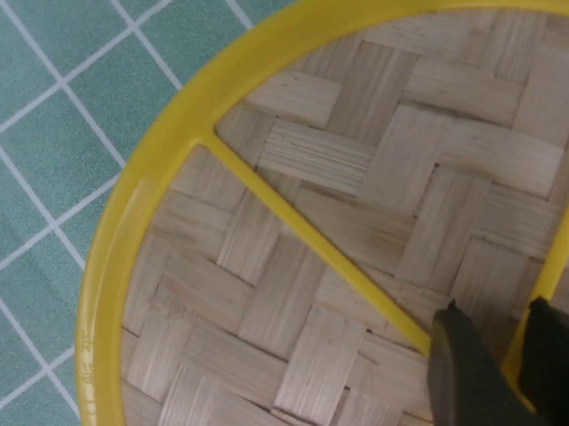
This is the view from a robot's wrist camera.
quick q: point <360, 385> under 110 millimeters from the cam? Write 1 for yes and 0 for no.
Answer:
0
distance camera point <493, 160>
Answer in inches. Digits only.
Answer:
5.5
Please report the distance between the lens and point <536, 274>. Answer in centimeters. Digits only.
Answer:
13.4
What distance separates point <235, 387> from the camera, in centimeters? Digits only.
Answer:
14.2
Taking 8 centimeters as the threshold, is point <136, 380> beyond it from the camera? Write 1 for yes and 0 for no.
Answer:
1
